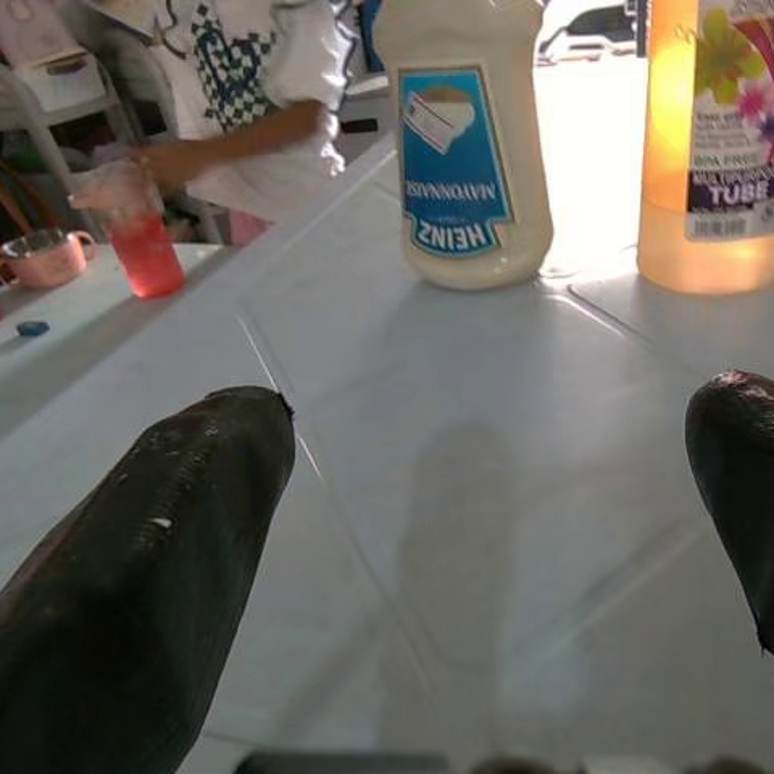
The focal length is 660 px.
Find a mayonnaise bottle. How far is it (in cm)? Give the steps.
Location: (465, 145)
Edge pixels: (396, 146), (538, 141)
Size in the image = √((538 − 396)² + (146 − 141)²) = 142 px
Actual size ≈ 5.1 cm
Depth = focal length × actual size / size in the image = 660 × 5.1 / 142 = 23.7 cm
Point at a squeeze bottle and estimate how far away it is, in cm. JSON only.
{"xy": [732, 131], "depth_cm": 20.0}
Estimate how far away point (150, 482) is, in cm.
6.8
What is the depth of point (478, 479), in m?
0.169
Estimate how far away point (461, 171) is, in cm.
23.4
